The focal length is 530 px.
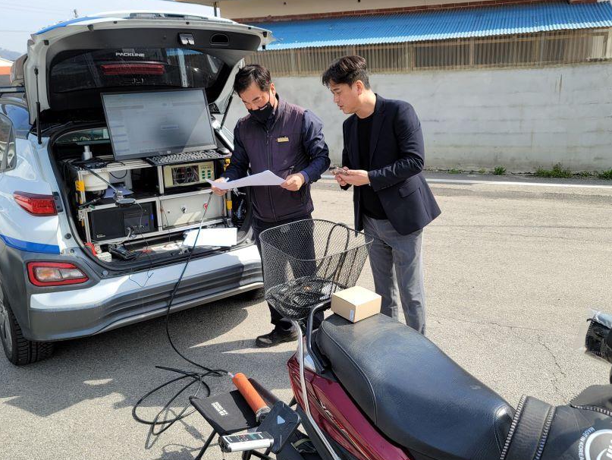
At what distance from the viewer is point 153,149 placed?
3.90 meters

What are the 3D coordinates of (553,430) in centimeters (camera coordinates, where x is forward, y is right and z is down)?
(134, 63, 50)

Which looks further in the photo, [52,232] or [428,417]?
[52,232]

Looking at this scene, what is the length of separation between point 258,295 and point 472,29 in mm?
8253

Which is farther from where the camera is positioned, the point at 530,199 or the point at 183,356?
the point at 530,199

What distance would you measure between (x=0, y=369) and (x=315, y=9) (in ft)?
37.4

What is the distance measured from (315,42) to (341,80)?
9.18 metres

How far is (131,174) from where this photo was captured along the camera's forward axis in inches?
168

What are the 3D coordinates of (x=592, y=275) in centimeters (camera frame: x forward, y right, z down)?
(497, 269, 43)

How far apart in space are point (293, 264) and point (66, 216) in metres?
1.70

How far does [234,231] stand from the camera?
3.89 metres

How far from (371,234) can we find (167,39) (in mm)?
1941

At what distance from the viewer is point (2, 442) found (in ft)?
9.38

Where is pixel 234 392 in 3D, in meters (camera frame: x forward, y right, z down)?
(2.70, -0.36, 0.83)

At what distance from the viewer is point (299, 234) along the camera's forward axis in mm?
2792

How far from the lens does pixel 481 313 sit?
4.28 m

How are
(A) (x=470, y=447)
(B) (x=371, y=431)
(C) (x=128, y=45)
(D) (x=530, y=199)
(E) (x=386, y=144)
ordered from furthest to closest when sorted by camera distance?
(D) (x=530, y=199), (C) (x=128, y=45), (E) (x=386, y=144), (B) (x=371, y=431), (A) (x=470, y=447)

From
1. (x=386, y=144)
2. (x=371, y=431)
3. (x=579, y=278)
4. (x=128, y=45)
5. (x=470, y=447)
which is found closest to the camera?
(x=470, y=447)

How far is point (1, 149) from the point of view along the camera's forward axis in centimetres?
384

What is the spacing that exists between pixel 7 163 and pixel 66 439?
195 centimetres

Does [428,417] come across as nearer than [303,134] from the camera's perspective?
Yes

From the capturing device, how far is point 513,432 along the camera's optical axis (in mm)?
1381

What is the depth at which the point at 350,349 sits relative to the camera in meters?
1.96
